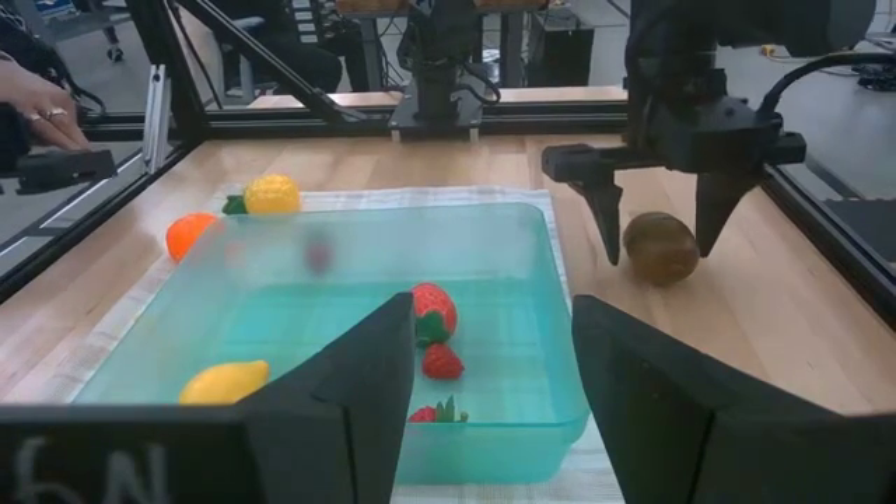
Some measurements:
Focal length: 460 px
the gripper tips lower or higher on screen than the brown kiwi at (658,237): lower
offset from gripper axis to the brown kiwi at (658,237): right 155 mm, down 58 mm
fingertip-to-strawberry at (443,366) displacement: left 12 mm, down 116 mm, forward 151 mm
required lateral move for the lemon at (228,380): left
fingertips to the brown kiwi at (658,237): 291 mm
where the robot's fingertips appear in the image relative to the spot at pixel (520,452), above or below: above
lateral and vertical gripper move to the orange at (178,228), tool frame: left 250 mm, down 67 mm
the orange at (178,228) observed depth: 404 mm
